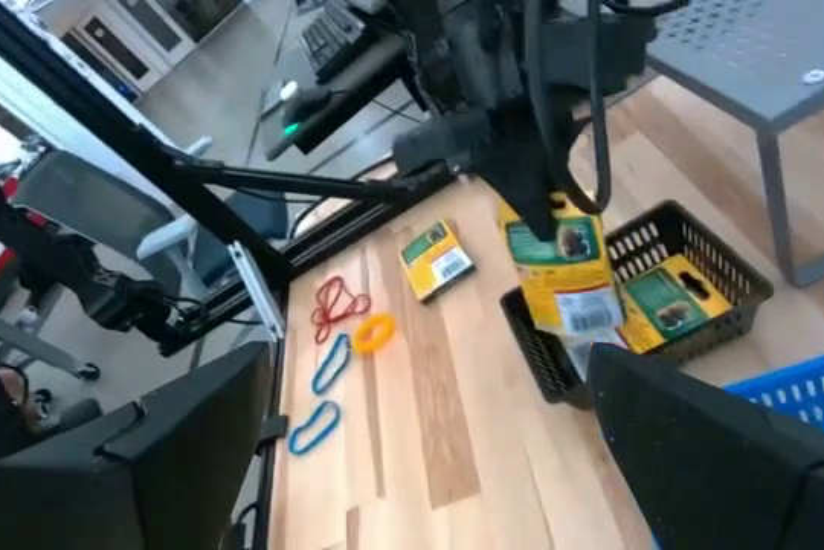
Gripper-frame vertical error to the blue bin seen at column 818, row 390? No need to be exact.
You'd move 0.10 meters down.
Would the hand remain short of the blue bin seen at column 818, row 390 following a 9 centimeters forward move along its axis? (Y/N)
Y
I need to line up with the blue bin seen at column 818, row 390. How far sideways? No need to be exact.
That's 0.23 meters right.
